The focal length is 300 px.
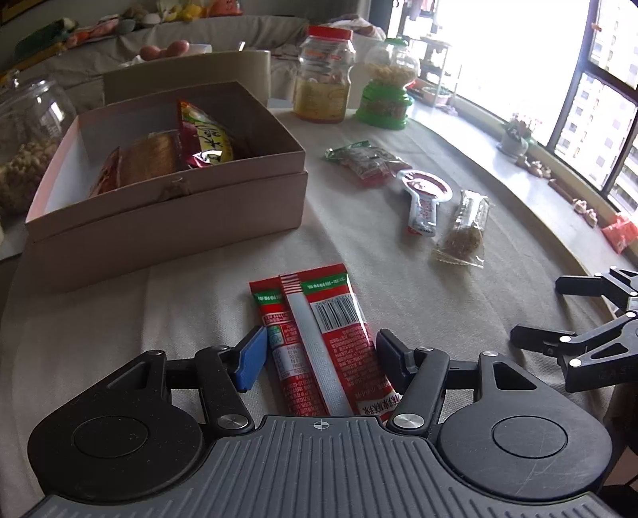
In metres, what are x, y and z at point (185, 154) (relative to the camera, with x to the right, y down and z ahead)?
(-0.096, -0.079, 0.186)

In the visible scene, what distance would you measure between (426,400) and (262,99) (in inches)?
16.14

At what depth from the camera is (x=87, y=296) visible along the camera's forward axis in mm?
162

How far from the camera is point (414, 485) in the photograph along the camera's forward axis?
0.135 ft

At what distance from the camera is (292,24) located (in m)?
1.527

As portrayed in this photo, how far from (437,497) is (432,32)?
3.775 metres

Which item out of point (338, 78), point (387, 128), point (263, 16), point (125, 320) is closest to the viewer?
point (125, 320)

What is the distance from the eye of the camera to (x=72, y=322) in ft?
0.479

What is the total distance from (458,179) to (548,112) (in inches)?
107.77

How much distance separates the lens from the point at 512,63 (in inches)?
75.52

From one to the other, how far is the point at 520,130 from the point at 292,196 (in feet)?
8.818

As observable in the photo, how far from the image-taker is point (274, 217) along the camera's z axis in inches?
8.52

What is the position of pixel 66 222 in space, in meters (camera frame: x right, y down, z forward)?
(-0.155, -0.026, 0.131)

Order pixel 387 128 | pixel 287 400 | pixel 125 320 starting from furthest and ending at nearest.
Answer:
pixel 387 128
pixel 125 320
pixel 287 400

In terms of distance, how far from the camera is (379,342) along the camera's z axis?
0.138 metres

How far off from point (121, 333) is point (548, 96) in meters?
3.133

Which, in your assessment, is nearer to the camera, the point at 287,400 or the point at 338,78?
the point at 287,400

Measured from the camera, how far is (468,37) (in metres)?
2.137

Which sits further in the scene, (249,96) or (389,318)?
(249,96)

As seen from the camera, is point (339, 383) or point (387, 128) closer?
point (339, 383)

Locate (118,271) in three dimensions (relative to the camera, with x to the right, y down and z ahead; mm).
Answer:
(-142, 4, 176)

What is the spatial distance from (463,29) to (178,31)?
8.938 feet

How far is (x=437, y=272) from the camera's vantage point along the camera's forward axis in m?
0.220
